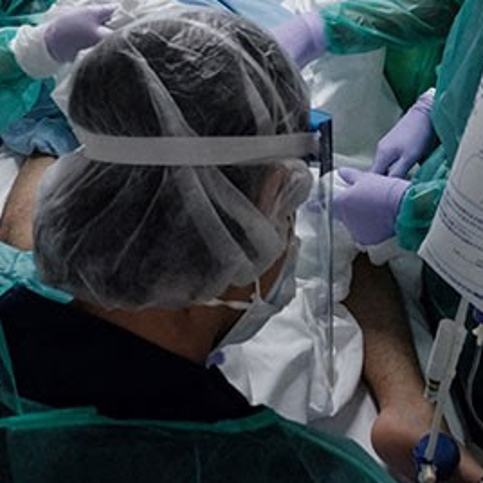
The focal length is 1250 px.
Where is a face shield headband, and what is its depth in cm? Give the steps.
Position in the image: (211, 148)
Edge pixels: (82, 152), (330, 145)
Apparent size = sqrt((330 - 82)^2 + (152 - 145)^2) = 248 px
True size ≈ 19.4 cm
Depth = focal length * true size / apparent size = 1250 * 19.4 / 248 = 97.8 cm
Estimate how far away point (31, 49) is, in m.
1.613
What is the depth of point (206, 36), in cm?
100.2
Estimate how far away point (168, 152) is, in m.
0.971
